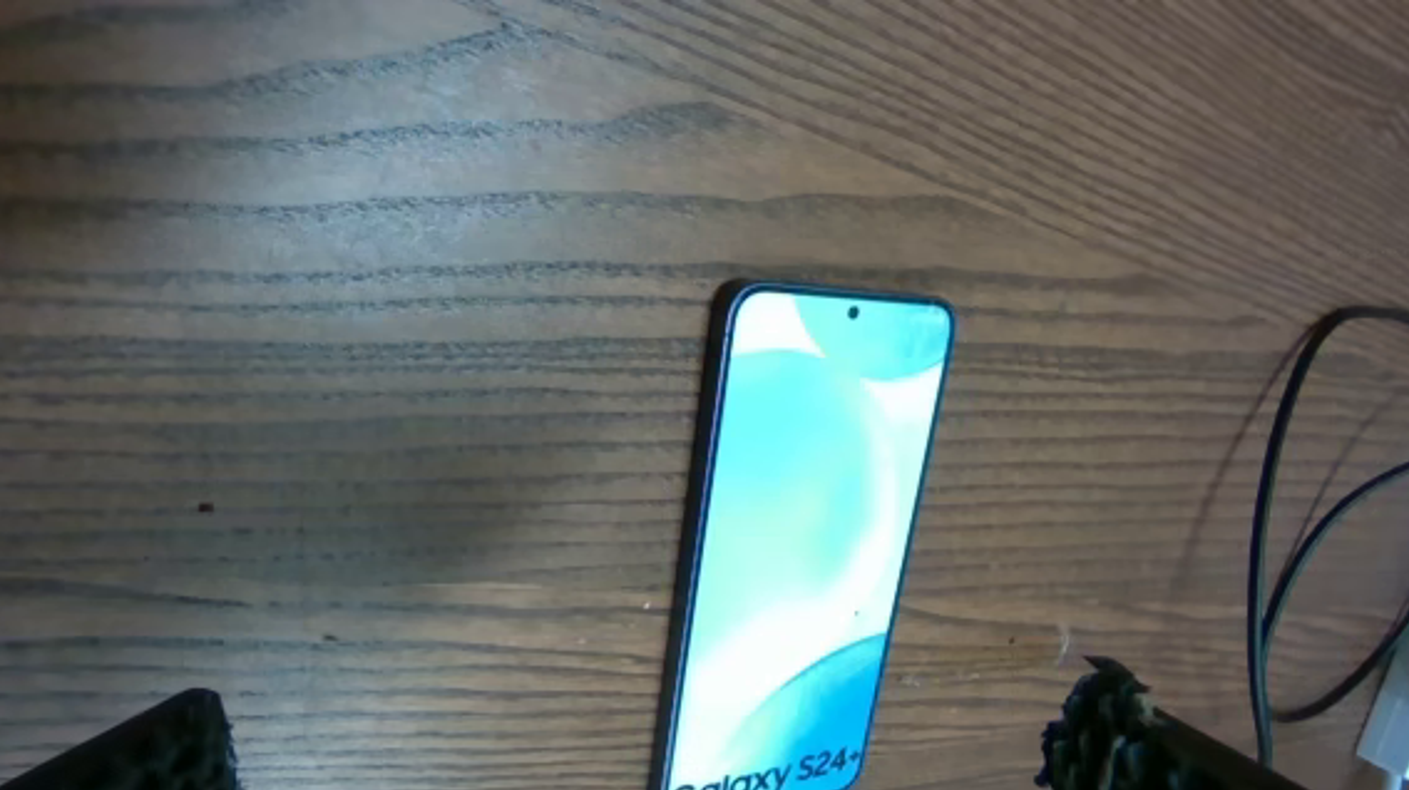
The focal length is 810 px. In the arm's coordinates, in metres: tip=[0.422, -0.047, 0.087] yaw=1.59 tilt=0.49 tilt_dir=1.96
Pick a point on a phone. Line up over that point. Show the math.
Phone: at (828, 356)
Spot straight below the gripper: (424, 490)
Error right in the picture ≈ 0.101 m
Error up in the picture ≈ 0.024 m
Picture right, in the arm's axes = (cos(yaw), sin(yaw)) = (cos(1.59), sin(1.59)) = (-0.019, 1.000)
Picture up, in the arm's axes = (-sin(yaw), cos(yaw)) = (-1.000, -0.019)
Move = error right * picture right + error up * picture up = 0.101 * (-0.019, 1.000) + 0.024 * (-1.000, -0.019) = (-0.026, 0.101) m
Target = tip + move = (0.422, -0.047) + (-0.026, 0.101) = (0.396, 0.054) m
Distance to move = sqrt((-0.026)^2 + 0.101^2) = 0.104 m
Lined up to begin with (within 0.02 m)? 0.104 >= 0.02, so no
